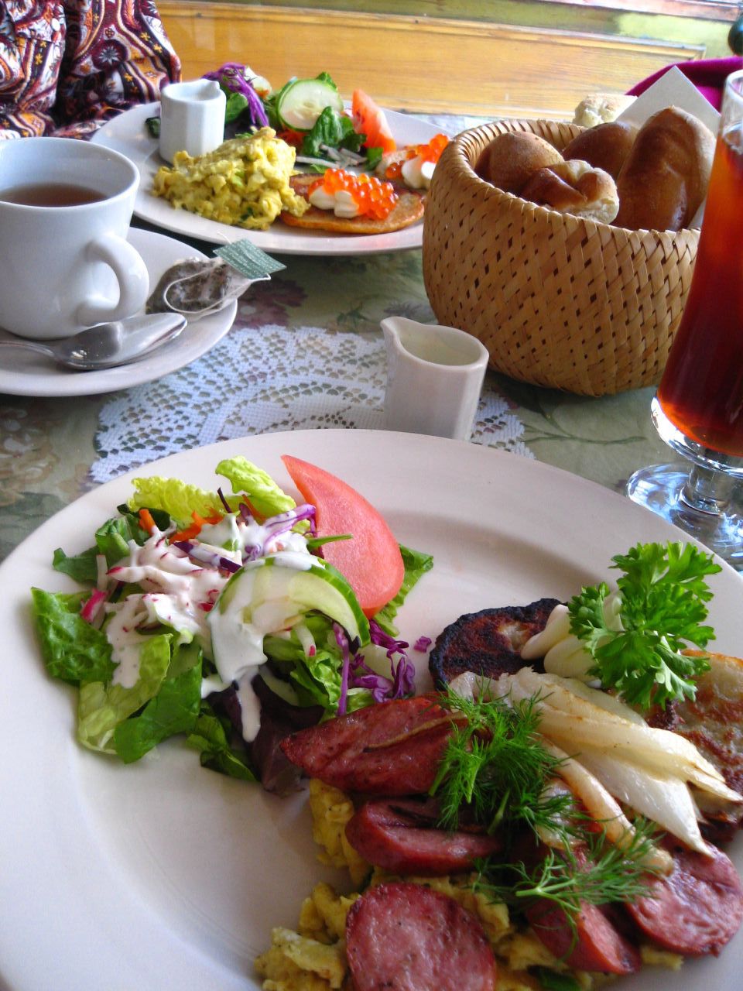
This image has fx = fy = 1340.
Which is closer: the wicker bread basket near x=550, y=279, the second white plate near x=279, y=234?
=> wicker bread basket
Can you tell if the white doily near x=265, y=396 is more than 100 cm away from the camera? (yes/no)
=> no
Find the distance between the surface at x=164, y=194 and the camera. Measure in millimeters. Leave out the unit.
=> 887
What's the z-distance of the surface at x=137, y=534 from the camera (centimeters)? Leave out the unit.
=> 61.4
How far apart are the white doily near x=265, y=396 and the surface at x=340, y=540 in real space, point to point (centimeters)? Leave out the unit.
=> 16.9
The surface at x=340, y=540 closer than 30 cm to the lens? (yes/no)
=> no
